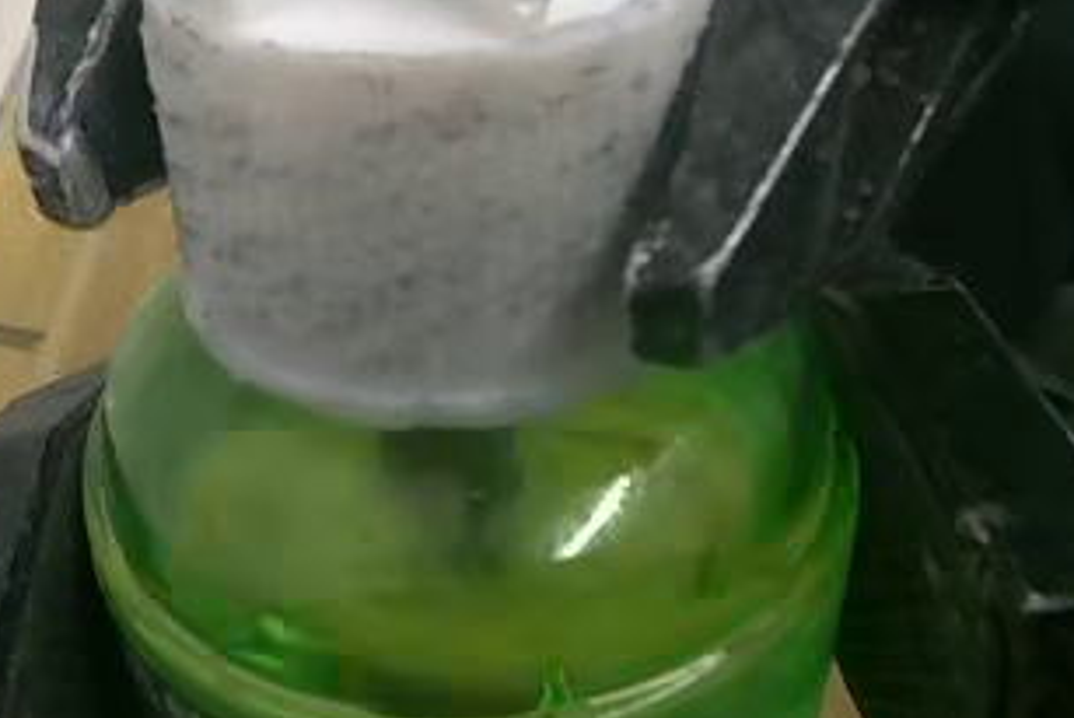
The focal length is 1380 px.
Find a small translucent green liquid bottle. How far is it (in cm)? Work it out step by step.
Position in the image: (484, 684)
Edges: (117, 618), (825, 665)
Span in pixels = √((825 − 117)² + (665 − 618)²) = 710 px
Real span ≈ 3.6 cm
Distance = focal length × real span / span in pixels = 1380 × 3.6 / 710 = 7.0 cm
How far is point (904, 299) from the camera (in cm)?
7.6
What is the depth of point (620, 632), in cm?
6.4
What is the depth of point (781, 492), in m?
0.07
